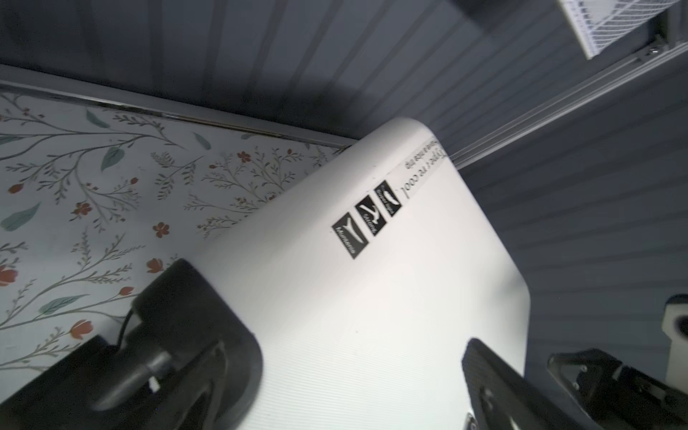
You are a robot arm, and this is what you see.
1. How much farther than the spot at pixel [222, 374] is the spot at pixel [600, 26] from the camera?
~130 millimeters
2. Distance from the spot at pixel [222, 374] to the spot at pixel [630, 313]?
~772 millimeters
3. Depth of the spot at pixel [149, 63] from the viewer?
~302 millimeters
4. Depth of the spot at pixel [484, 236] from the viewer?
~292 millimeters
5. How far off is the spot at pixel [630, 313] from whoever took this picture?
~500 millimeters
